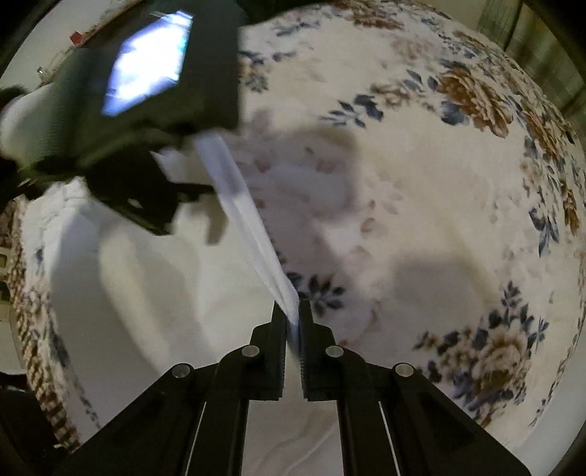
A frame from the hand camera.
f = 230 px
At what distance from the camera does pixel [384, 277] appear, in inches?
6.9in
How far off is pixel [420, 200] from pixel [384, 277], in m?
0.077m
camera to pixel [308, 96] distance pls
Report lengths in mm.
230mm
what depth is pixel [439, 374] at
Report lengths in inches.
6.3in
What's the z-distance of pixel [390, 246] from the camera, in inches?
7.0in
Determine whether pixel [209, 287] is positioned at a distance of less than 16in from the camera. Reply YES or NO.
YES
